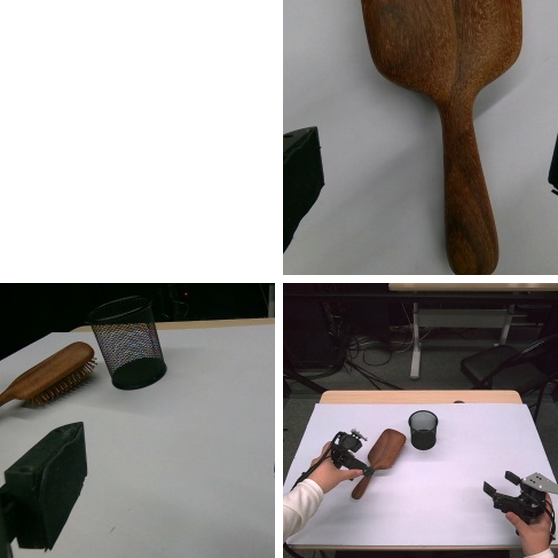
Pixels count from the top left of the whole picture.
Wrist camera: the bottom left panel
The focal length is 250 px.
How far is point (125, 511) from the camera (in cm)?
19.7
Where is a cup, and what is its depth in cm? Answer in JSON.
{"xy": [128, 339], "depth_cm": 29.7}
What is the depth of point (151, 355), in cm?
32.2
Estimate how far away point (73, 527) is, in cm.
19.6
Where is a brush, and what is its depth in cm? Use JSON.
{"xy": [30, 383], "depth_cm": 33.9}
